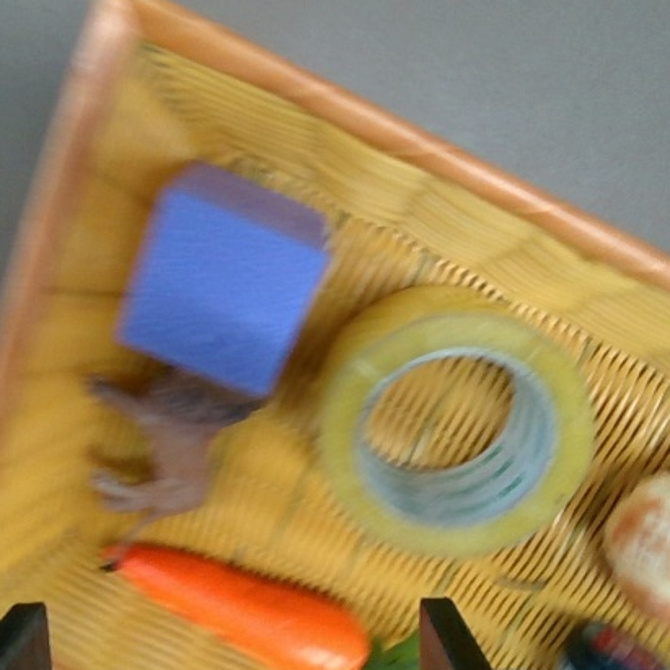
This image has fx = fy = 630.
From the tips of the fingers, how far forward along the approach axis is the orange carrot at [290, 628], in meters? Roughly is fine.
It's 0.14 m.
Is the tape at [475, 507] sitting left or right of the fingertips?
Right, I think.
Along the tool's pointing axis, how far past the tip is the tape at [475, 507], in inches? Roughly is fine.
4 in forward.
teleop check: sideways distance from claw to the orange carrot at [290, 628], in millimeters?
Just about 19 mm to the right.
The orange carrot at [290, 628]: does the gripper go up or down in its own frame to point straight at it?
It's down.
